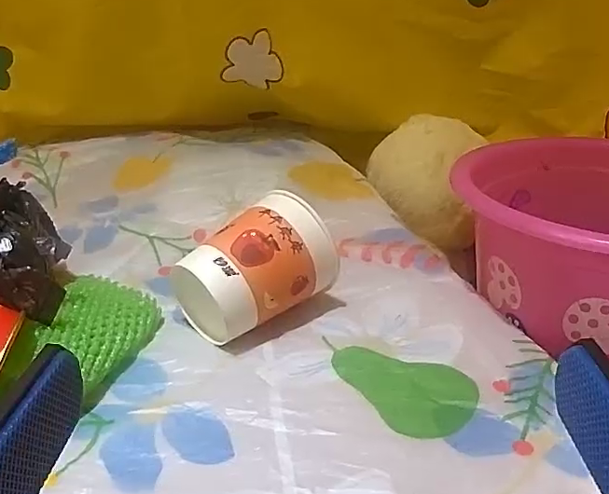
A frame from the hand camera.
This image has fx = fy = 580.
### please estimate depth for the point at [409, 266]
I need it in centimeters.
About 40.0 centimeters

### How much distance separates the camera from the point at [582, 85] in centimeters?
About 60.5 centimeters

### Can you tell if the point at [217, 139] is more than 140 centimeters away from the camera?
No

